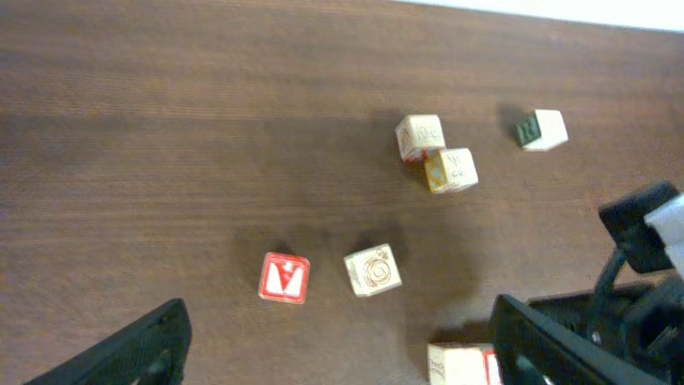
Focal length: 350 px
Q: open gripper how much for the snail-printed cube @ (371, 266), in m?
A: ~0.036 m
